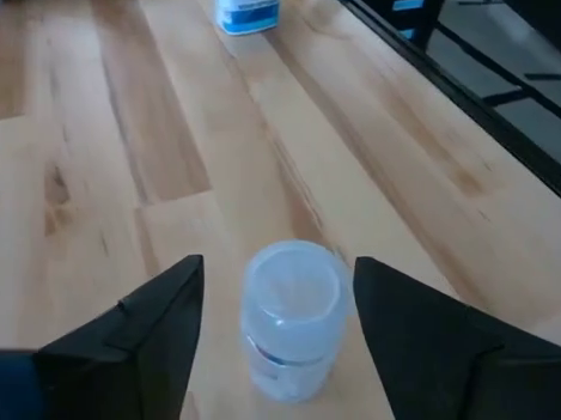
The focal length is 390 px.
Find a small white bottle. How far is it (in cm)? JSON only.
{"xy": [247, 7], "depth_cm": 30.9}
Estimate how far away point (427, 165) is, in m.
0.229
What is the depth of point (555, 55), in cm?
198.2
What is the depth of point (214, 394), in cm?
14.8
